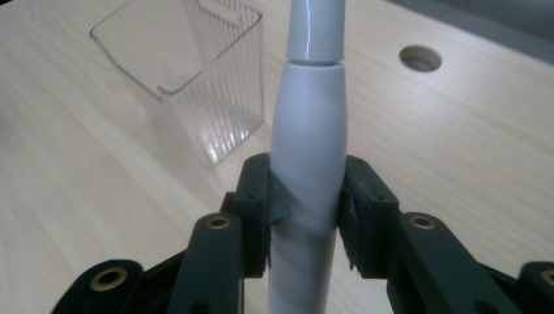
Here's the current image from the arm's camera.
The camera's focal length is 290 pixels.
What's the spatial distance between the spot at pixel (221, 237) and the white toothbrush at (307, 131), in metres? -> It's about 0.037 metres.
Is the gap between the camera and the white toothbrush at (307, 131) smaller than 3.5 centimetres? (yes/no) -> No.
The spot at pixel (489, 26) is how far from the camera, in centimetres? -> That's 132.3 centimetres.
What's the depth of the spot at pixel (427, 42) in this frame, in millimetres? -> Somewhere near 361 millimetres.
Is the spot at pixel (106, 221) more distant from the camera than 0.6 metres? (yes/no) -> No.
